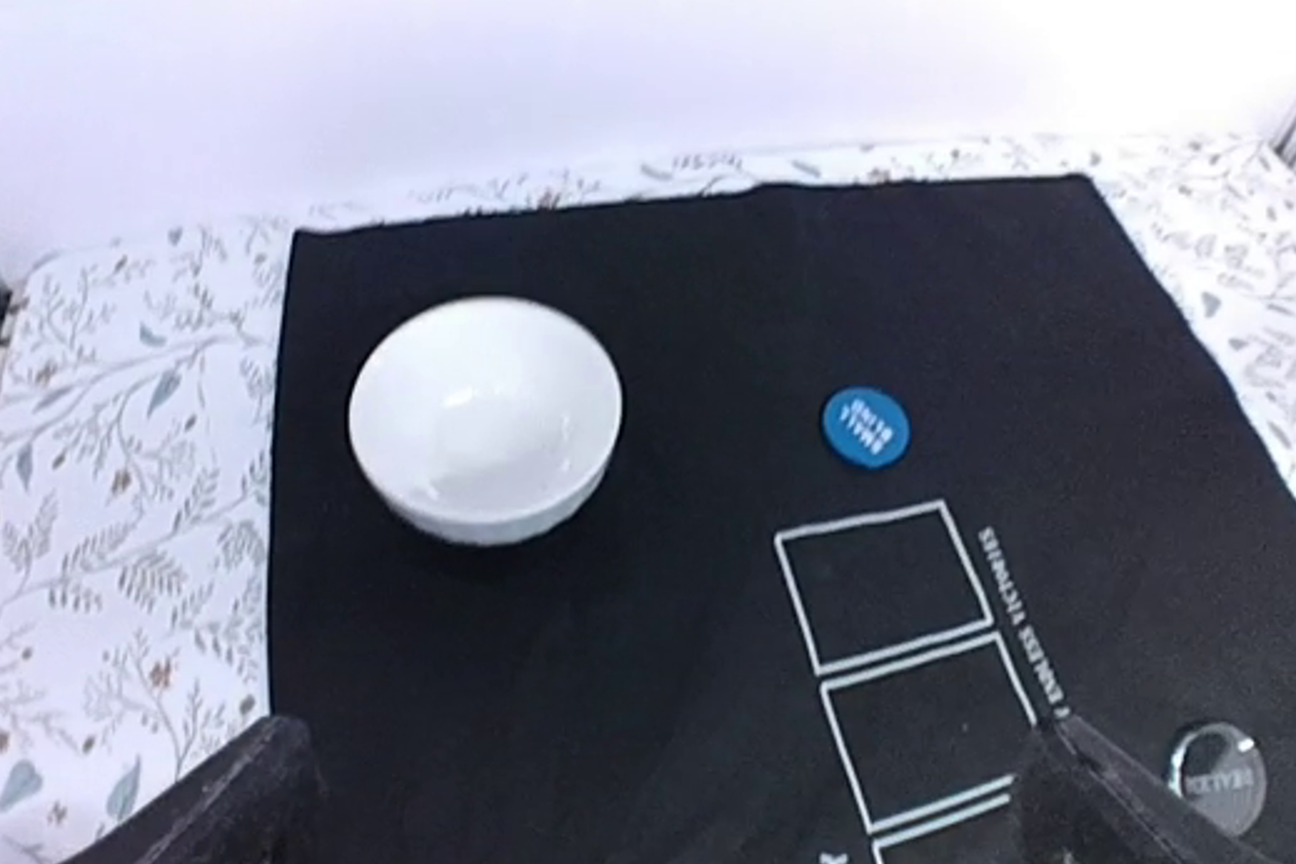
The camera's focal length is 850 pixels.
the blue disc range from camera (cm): 45.1
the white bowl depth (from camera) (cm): 40.7
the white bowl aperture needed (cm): 11.9
